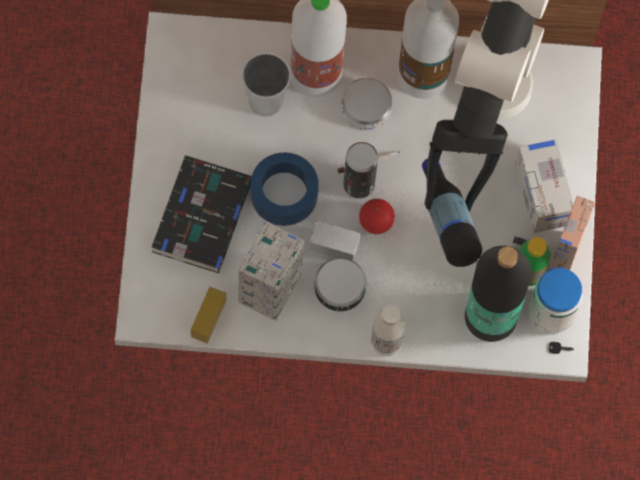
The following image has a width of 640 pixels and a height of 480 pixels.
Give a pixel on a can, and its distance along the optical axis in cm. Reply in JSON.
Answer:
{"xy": [360, 170], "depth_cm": 446.4}

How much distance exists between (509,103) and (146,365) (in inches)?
40.77

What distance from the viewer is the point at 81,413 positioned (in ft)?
17.167

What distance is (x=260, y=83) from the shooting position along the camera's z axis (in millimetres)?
4635

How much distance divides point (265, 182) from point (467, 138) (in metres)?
0.430

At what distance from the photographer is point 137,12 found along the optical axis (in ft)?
18.069

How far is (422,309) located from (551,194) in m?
0.284

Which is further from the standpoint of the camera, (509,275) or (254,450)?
(254,450)

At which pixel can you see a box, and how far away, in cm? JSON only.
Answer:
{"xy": [544, 185], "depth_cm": 451.8}

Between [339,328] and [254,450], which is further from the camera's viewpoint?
[254,450]

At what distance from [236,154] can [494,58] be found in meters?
0.578

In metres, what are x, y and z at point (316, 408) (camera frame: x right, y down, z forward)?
(-0.007, 0.322, 5.247)

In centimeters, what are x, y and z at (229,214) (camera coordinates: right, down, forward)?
(-15.0, -4.2, 454.6)

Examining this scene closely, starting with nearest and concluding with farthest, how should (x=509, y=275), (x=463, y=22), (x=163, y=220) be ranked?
(x=509, y=275)
(x=163, y=220)
(x=463, y=22)

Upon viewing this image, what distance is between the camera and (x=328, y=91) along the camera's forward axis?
4.635m

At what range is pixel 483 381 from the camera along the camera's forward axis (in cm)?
527.3

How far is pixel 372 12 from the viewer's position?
16.081 ft

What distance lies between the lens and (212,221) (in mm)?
4541

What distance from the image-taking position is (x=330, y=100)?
4645mm
